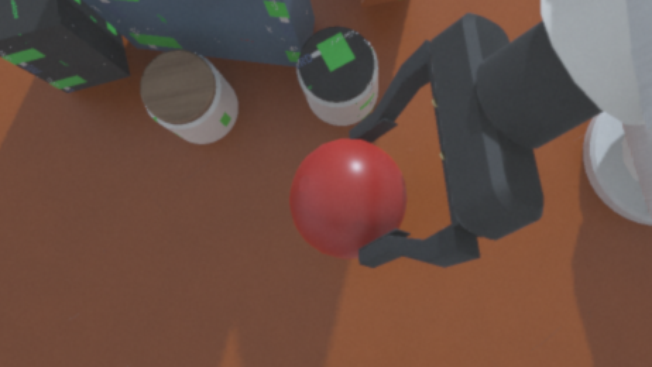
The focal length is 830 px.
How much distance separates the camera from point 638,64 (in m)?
0.342

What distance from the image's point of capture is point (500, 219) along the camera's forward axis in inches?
15.93

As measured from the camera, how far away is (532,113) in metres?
0.397

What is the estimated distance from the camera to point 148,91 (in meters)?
0.745

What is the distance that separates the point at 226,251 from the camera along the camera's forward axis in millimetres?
851

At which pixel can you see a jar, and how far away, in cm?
(188, 96), 74.3 cm

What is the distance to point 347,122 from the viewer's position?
0.831 metres

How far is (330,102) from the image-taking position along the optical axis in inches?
29.19

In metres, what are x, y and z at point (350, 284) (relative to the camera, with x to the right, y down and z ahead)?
(0.024, 0.100, 0.840)

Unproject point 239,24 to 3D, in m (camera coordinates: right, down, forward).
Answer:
(-0.077, -0.140, 0.723)

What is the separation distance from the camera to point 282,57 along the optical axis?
0.826 metres
